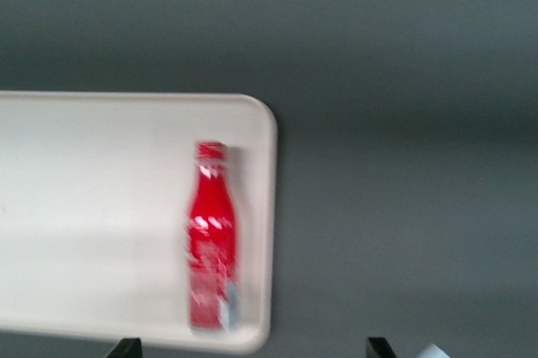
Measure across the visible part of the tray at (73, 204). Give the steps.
Physical size ≈ 27.5 cm
Edges: (111, 340), (116, 94)
Size in pixels = √((116 - 111)² + (340 - 94)²) = 246 px
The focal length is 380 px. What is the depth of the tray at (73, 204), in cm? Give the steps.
Distance from the camera = focal length × physical size / size in pixels = 380 × 27.5 / 246 = 42.5 cm
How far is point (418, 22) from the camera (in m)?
0.380
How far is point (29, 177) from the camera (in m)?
0.424
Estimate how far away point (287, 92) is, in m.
0.397
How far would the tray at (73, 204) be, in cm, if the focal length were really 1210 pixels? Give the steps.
Distance from the camera = focal length × physical size / size in pixels = 1210 × 27.5 / 246 = 135.3 cm
